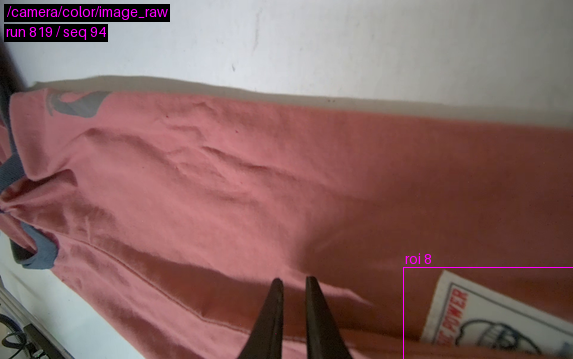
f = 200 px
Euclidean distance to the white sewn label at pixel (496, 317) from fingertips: 7.8 centimetres.
